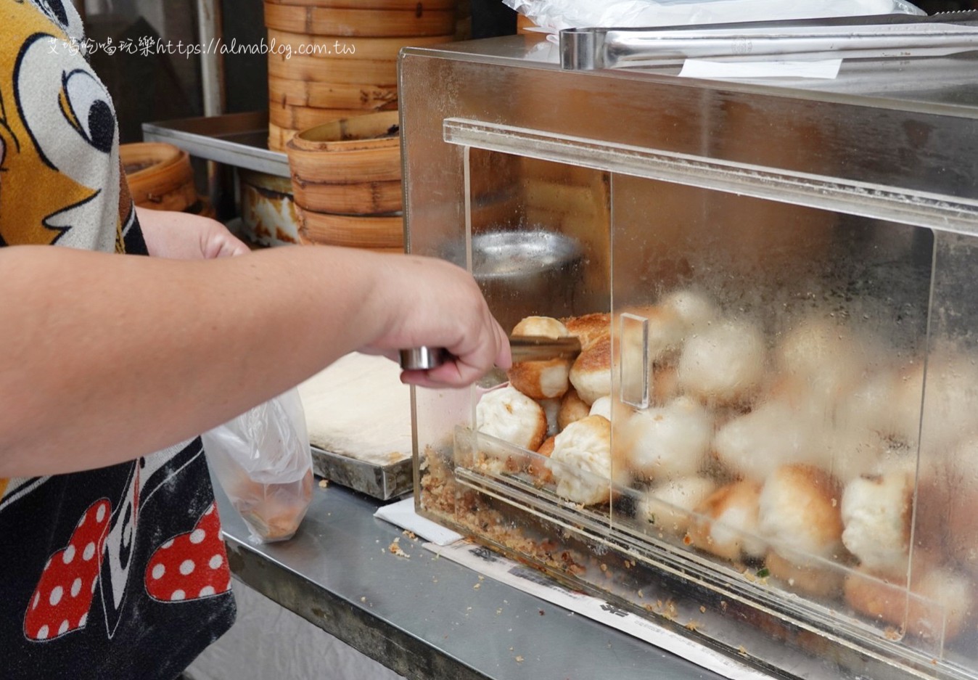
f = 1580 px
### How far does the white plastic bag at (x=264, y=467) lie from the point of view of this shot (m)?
1.57 m

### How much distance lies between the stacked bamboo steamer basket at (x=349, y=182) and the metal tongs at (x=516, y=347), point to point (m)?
0.60 m

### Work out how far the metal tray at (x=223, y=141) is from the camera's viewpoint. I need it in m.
2.45 m

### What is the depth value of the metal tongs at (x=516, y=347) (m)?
1.43 m

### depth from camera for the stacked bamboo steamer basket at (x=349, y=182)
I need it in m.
1.96 m

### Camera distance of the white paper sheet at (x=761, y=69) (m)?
1.28 m

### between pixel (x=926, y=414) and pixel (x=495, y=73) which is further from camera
pixel (x=495, y=73)

